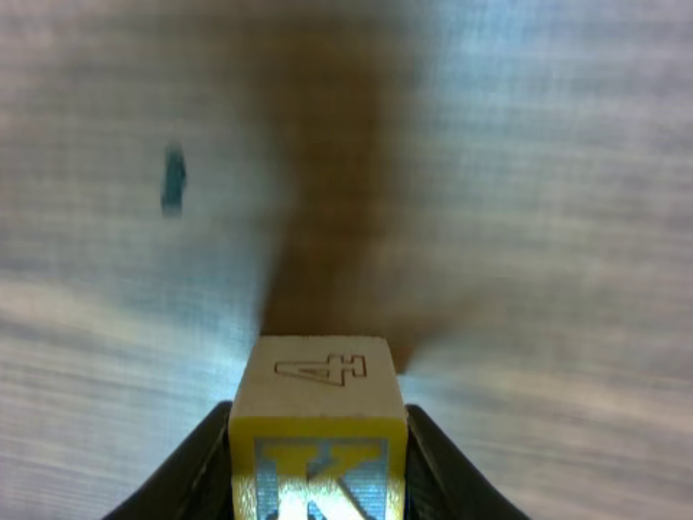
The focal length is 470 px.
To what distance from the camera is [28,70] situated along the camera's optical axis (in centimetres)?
8.6

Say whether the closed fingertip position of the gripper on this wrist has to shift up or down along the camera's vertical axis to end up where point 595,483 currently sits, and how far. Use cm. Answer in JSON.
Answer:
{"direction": "down", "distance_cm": 2.1}

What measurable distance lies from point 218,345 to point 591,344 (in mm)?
83

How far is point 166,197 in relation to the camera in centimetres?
9.5

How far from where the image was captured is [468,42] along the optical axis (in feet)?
0.28

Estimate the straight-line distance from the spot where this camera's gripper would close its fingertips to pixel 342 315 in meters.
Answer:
0.03

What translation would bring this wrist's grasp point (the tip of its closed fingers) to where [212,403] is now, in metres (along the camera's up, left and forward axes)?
(-0.001, 0.027, 0.018)

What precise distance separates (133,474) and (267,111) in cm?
10.1

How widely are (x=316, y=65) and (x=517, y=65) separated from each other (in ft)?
0.12

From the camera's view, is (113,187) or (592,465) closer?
(113,187)

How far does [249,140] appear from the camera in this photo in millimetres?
91

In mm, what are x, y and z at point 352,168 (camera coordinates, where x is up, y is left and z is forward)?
(18, -1, 93)

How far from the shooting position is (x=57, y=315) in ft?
0.34

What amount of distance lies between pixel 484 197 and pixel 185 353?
0.07 m

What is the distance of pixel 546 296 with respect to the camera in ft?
0.33

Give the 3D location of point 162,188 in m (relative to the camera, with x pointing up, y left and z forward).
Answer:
(0.015, 0.038, 0.094)

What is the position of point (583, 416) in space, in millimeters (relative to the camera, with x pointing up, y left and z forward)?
(-37, -55, 112)

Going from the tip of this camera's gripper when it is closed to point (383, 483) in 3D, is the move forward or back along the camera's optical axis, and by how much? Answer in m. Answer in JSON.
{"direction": "back", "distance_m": 0.017}

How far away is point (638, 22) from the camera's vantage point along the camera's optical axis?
0.08 meters

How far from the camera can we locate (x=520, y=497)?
12.1 centimetres

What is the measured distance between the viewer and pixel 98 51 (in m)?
0.09

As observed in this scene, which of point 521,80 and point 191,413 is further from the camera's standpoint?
point 191,413

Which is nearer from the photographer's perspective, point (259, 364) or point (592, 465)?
point (259, 364)
